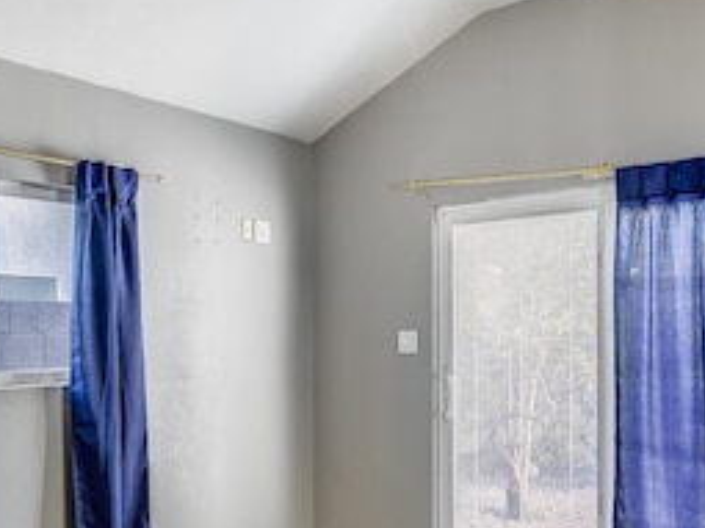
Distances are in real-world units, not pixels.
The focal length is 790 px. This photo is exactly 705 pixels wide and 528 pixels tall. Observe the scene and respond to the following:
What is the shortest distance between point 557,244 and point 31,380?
99.1 inches

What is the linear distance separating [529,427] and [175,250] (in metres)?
1.97

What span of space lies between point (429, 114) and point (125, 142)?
5.25 feet

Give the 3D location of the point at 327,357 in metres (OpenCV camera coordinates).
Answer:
(-0.16, 0.56, 4.64)

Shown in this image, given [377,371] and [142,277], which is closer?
[142,277]

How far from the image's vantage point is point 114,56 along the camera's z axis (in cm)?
348

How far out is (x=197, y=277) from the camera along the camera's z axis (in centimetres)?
404

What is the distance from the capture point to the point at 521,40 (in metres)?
4.04

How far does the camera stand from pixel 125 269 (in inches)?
140

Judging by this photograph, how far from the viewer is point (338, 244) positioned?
15.2 feet

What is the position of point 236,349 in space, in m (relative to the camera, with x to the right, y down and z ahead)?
(-0.65, 0.47, 4.23)

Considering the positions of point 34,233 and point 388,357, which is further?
point 388,357

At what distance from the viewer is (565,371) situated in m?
3.86

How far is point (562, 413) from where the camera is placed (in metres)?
3.86

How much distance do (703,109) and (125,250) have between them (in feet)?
8.42

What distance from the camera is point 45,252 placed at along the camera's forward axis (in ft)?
11.0

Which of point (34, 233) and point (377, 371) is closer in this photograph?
point (34, 233)

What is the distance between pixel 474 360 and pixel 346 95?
1.59 meters

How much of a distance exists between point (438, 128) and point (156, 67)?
58.9 inches

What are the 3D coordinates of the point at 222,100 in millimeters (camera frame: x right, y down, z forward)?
(-682, -823, 4067)

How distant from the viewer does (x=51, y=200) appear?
337cm
